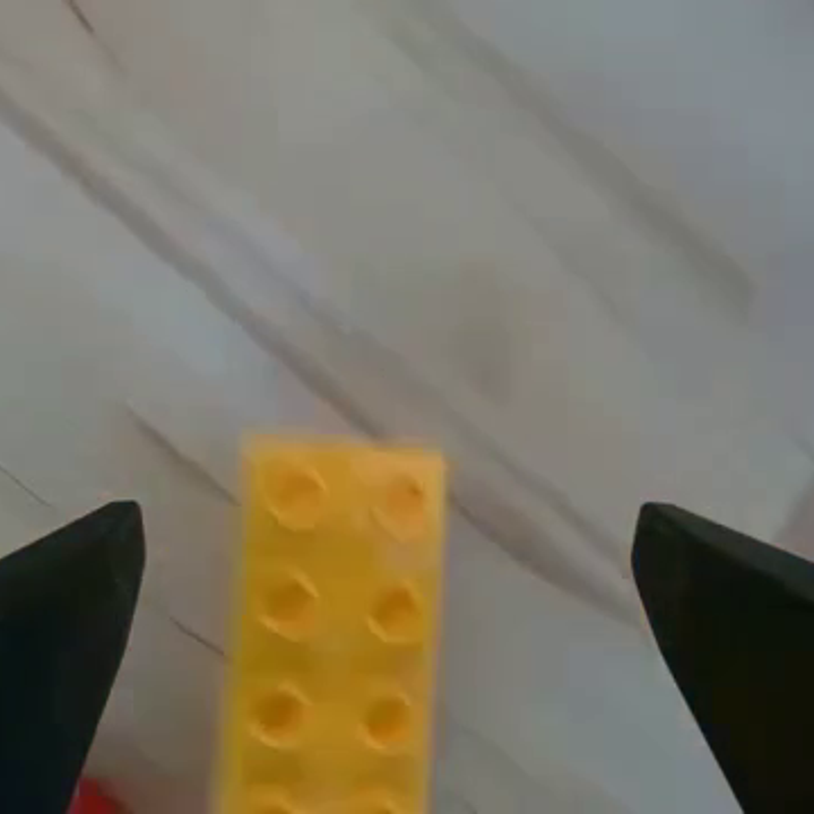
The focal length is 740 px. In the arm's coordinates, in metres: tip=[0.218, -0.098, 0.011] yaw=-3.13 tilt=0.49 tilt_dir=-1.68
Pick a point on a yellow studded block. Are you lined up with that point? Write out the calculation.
Yellow studded block: at (338, 613)
Where the gripper would land: (395, 536)
Offset right in the image ≈ -0.009 m
Offset up in the image ≈ -0.012 m
Image right, in the arm's axes = (cos(yaw), sin(yaw)) = (cos(-3.13), sin(-3.13)) = (-1.000, -0.012)
Image up, in the arm's axes = (-sin(yaw), cos(yaw)) = (0.012, -1.000)
Move = offset right × image right + offset up × image up = -0.009 × (-1.000, -0.012) + (-0.012) × (0.012, -1.000) = (0.009, 0.012) m
Goal = tip + move = (0.218, -0.098) + (0.009, 0.012) = (0.227, -0.086) m
Length of the move = √(0.009² + 0.012²) = 0.015 m
Lined up (within 0.02 m)? 0.015 < 0.02, so yes
